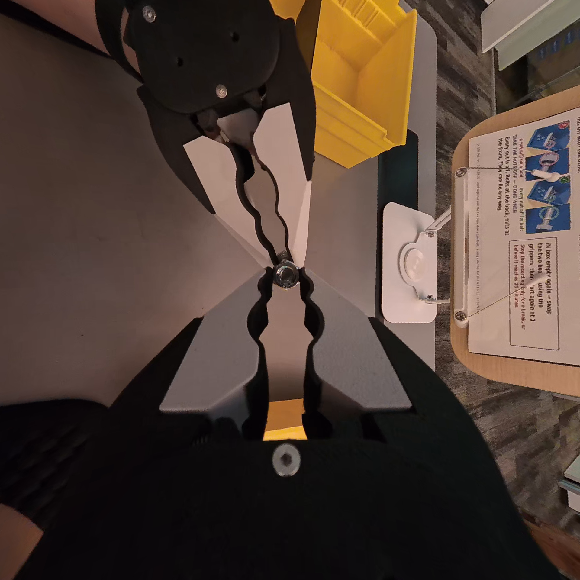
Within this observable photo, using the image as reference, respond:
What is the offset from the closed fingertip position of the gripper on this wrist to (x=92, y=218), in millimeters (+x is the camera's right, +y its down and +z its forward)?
(-199, -60, 94)

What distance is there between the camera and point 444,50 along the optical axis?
1.96 metres

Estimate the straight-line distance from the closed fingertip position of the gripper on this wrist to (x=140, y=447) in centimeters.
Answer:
11.4

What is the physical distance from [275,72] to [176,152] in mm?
68

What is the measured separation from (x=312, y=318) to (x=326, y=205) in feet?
1.07

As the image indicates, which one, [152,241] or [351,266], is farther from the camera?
[351,266]

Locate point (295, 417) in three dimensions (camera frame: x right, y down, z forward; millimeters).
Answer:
(6, 139, 265)

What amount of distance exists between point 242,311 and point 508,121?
427 millimetres

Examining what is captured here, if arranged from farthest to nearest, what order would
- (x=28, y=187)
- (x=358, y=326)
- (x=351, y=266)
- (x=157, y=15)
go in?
(x=351, y=266) → (x=28, y=187) → (x=157, y=15) → (x=358, y=326)

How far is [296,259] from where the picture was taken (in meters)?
0.17

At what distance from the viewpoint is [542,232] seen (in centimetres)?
27.9

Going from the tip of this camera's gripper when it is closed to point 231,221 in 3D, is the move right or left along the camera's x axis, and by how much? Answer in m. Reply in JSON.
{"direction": "left", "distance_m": 0.036}

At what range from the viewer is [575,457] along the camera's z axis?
9.675ft

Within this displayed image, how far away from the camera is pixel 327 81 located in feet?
1.30

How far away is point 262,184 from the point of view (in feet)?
1.11

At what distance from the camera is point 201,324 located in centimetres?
9.1

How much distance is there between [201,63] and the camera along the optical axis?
0.398 feet

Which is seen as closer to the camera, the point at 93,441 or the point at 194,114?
the point at 93,441

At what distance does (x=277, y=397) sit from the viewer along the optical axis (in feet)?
1.10

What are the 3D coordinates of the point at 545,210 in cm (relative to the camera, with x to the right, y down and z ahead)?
(29.3, -9.1, 27.9)

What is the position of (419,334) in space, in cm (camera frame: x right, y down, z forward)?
(26.2, 9.0, 49.1)

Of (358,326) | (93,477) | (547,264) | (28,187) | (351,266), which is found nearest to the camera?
(93,477)

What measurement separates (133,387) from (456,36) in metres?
3.32

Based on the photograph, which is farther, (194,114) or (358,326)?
(194,114)

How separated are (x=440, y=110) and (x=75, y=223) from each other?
2.54m

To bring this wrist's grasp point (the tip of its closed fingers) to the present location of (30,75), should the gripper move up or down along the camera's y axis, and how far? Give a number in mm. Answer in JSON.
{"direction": "up", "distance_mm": 188}

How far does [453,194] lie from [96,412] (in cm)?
48.7
